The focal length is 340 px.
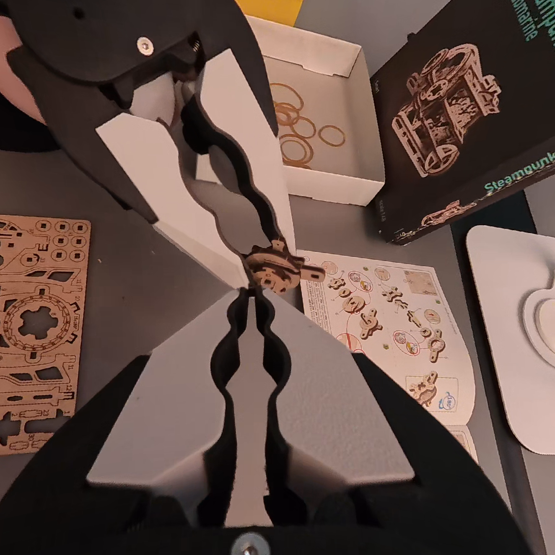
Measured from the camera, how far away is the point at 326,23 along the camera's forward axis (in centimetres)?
46.8

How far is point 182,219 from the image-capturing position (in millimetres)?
153

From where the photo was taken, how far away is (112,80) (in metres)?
0.136

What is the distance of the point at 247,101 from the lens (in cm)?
16.4

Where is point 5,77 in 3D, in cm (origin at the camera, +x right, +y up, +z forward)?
(-13.0, 9.3, 16.7)

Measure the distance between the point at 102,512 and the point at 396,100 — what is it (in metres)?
0.392

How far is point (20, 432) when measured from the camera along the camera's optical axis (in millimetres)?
182

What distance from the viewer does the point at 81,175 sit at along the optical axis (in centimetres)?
27.6

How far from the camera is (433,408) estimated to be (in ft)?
0.853

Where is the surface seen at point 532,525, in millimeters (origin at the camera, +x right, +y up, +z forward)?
(198, -195, 252)

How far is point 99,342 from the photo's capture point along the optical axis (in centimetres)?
22.1

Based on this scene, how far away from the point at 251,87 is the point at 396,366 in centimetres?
20.9

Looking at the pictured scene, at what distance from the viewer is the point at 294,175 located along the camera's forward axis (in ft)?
1.005

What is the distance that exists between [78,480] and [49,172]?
0.282 meters

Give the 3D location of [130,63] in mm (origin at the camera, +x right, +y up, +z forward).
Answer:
(-57, 80, 137)
